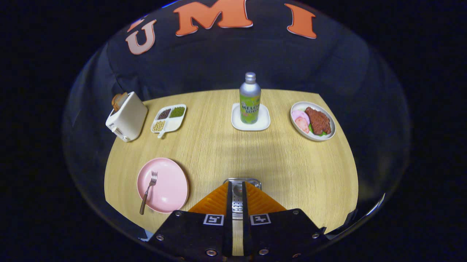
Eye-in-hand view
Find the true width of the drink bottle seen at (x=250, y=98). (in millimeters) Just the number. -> 56
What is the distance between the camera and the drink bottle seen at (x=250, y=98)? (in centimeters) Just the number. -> 29.7
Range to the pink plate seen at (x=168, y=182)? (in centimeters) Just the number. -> 29.5
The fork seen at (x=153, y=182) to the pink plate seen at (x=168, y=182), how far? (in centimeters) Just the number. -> 6.7
